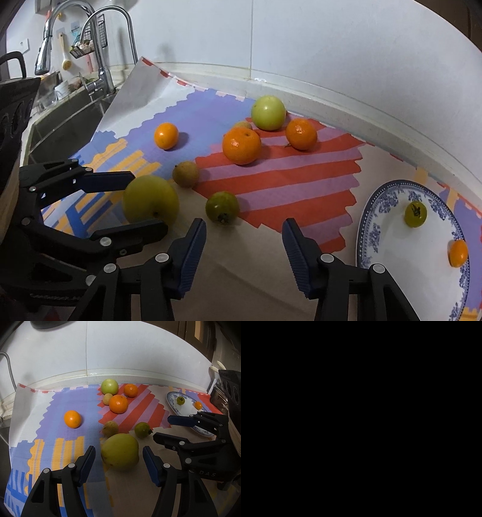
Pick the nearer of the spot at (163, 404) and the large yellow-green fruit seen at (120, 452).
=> large yellow-green fruit seen at (120, 452)
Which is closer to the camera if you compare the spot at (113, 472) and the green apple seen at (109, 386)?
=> spot at (113, 472)
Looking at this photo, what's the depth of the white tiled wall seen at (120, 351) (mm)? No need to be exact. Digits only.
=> 228
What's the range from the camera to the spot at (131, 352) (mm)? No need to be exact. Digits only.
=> 235
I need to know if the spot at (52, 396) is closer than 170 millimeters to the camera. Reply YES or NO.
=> NO.
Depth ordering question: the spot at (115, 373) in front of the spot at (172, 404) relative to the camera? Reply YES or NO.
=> NO.
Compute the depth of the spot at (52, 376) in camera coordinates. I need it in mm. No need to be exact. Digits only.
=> 222
